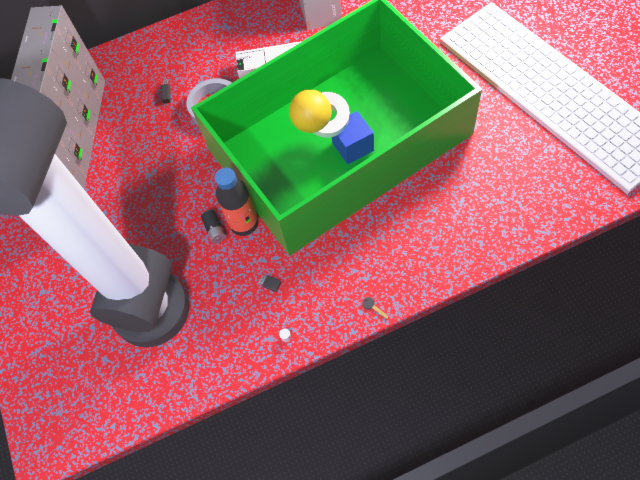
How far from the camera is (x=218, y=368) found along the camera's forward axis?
3.285 feet

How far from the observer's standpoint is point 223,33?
1301 mm

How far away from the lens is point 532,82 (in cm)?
116.1

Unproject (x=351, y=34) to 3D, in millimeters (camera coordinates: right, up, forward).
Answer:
(55, 358, 1167)

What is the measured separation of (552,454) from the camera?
1.539 meters

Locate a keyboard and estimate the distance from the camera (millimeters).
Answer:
(552, 92), 1148 millimeters

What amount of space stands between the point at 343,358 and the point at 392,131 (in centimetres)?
71.9

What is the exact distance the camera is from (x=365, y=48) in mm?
1221

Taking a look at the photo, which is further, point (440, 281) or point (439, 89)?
point (439, 89)

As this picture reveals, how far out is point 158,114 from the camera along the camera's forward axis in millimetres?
1226

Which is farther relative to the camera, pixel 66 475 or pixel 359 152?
pixel 359 152

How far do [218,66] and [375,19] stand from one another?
1.011 ft

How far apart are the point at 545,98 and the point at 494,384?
761mm

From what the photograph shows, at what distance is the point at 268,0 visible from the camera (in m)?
1.329

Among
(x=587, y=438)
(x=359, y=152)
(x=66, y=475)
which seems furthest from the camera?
(x=587, y=438)

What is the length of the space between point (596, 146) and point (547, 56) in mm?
200

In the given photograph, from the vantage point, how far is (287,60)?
3.667ft

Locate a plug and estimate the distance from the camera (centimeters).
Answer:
(270, 283), 104.7 centimeters

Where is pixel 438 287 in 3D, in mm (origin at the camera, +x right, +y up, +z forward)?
(182, -73, 1027)
